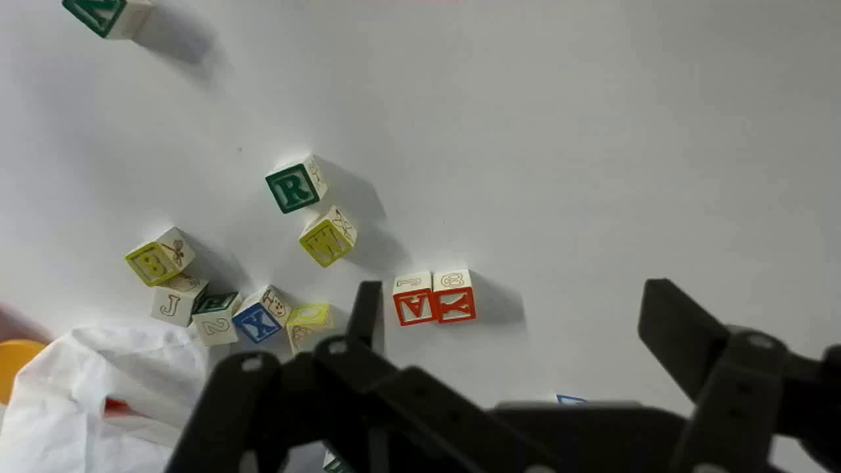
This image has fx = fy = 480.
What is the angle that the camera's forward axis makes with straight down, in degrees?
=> 24
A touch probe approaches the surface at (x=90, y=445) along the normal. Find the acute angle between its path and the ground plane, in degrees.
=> 31
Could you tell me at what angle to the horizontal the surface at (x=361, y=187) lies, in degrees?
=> 0
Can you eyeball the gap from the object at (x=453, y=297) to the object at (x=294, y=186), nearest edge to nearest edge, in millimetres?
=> 111
